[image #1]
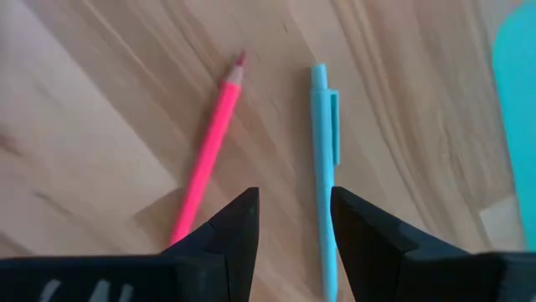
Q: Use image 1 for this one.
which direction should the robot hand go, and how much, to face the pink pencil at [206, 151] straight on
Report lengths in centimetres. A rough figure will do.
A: left 4, up 1
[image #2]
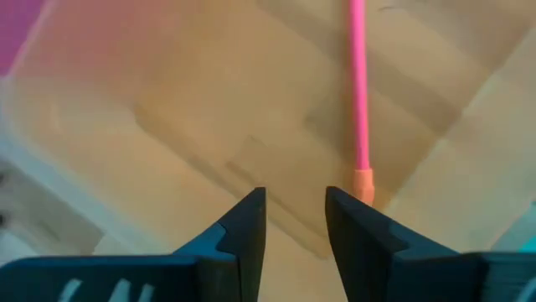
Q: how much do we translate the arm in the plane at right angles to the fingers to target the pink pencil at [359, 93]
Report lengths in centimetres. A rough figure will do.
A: right 4, up 3
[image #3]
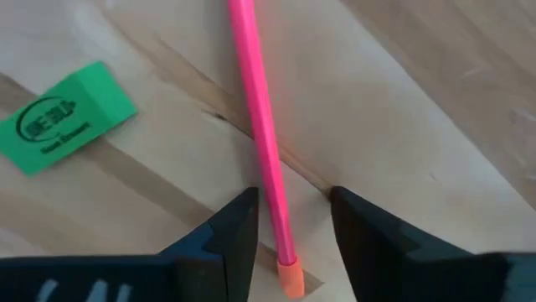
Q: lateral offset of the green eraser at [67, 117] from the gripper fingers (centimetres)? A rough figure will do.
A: left 8
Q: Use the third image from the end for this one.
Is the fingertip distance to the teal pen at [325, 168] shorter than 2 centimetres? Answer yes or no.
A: No.
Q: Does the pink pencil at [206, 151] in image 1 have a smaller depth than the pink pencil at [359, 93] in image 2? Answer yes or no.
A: Yes.
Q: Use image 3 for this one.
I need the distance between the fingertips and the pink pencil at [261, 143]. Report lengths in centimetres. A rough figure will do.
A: 3
